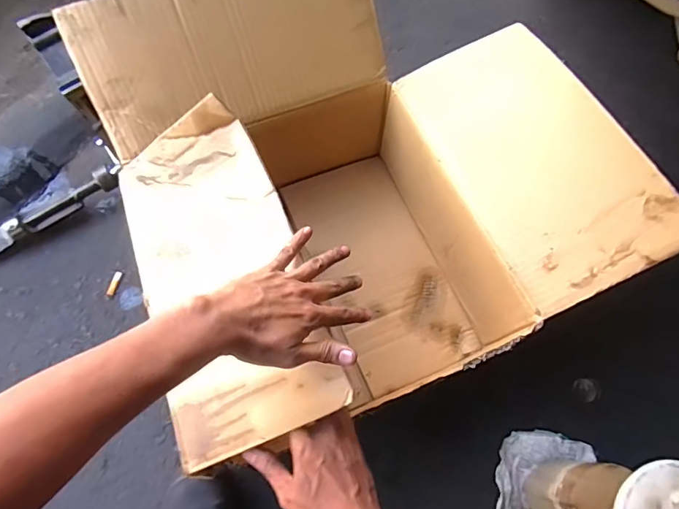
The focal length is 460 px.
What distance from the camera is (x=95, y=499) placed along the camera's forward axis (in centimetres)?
67.9

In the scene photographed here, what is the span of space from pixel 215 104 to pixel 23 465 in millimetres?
412

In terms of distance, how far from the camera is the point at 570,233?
22.39 inches

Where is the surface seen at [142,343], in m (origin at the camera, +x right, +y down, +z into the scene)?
(-0.152, 0.069, 0.356)

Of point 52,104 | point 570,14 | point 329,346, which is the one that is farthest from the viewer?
point 570,14

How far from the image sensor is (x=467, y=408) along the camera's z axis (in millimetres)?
729

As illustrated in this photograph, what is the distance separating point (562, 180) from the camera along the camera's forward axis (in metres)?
0.569

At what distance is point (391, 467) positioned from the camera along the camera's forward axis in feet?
2.379

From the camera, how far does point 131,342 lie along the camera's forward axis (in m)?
0.355

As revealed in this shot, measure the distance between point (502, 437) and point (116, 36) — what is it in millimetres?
786

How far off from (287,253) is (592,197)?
376 millimetres

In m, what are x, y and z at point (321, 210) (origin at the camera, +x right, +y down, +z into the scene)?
(-0.035, -0.083, 0.862)

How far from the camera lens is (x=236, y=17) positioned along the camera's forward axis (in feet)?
1.978

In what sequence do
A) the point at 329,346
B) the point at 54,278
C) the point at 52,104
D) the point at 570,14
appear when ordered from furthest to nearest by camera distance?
the point at 570,14, the point at 52,104, the point at 54,278, the point at 329,346

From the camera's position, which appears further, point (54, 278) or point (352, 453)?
point (54, 278)

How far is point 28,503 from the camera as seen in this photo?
29.5 centimetres

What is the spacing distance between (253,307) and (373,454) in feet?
1.392

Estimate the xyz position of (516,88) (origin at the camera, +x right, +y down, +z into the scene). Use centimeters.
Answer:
(24.0, -22.6, 62.3)

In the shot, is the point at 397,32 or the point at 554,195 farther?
the point at 397,32

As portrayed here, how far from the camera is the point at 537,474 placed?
2.285 ft

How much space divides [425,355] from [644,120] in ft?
2.278

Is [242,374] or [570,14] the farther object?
[570,14]

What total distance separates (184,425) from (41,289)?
0.461 metres
